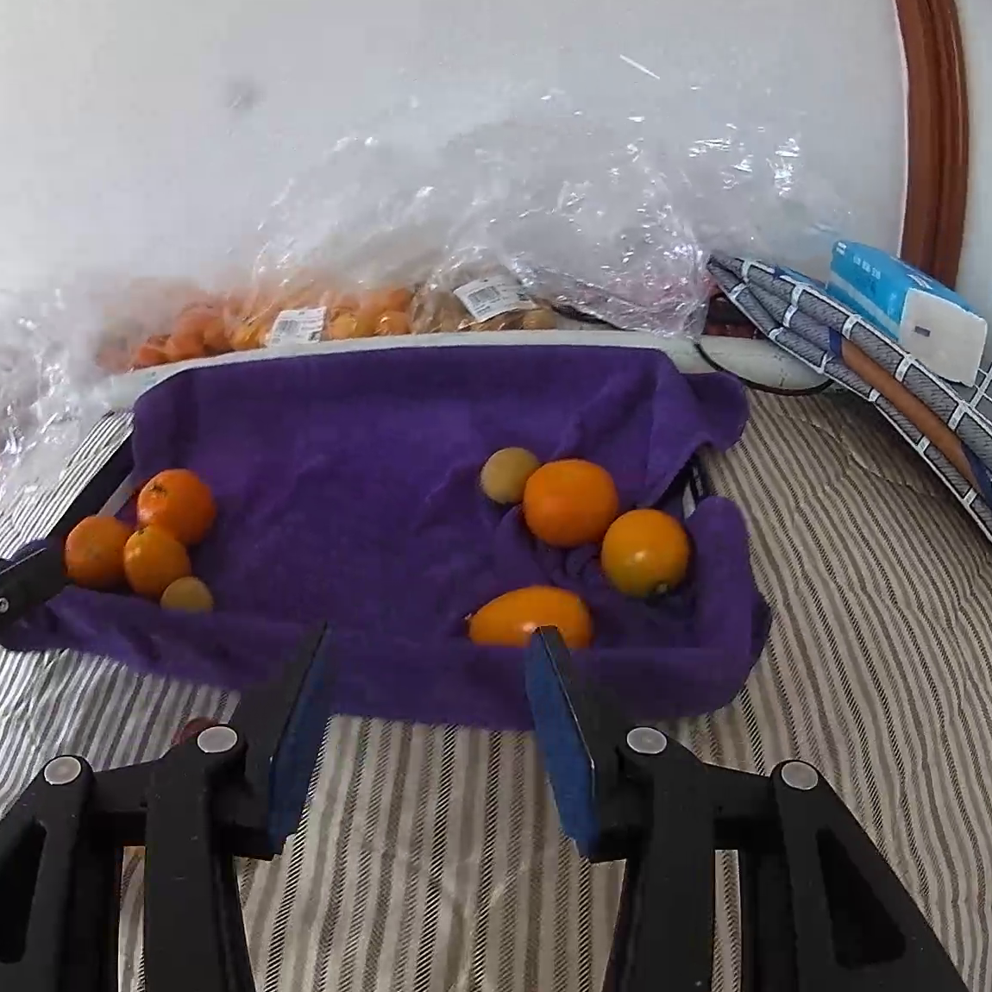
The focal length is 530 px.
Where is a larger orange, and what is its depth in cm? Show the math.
Position in the image: (571, 505)
Endpoints: (523, 512), (616, 493)
Span in pixels = sqrt((616 - 523)^2 + (512 - 493)^2) = 95 px
Real span ≈ 4.0 cm
Distance = focal length * real span / span in pixels = 530 * 4.0 / 95 = 22.3 cm
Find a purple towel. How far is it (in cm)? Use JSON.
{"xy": [341, 467], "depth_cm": 29.0}
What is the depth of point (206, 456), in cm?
32.0
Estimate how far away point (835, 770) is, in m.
0.131
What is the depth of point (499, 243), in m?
0.354
